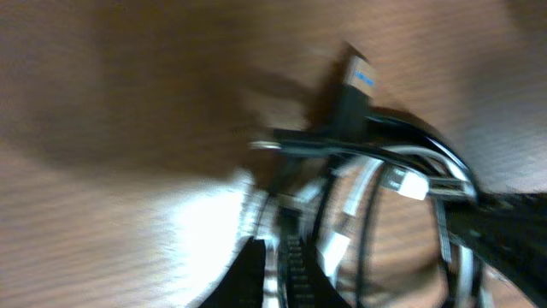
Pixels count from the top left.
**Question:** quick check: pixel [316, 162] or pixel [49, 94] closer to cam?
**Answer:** pixel [49, 94]

